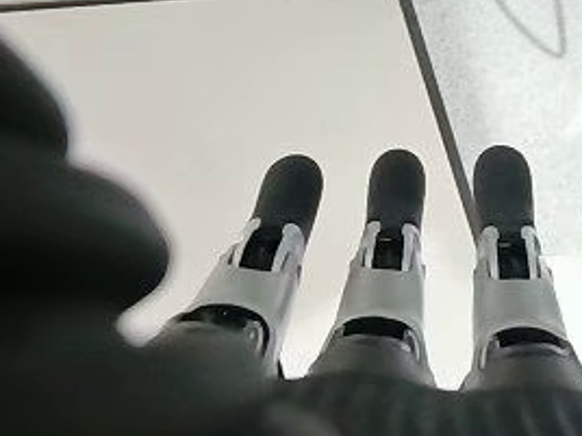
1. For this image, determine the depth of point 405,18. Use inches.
18.2 inches
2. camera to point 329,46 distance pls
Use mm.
362 millimetres
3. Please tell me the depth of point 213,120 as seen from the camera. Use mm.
273 millimetres
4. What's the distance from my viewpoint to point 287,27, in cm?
33.1 centimetres
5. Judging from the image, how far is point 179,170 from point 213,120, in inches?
1.2 inches
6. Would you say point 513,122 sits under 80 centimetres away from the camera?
Yes
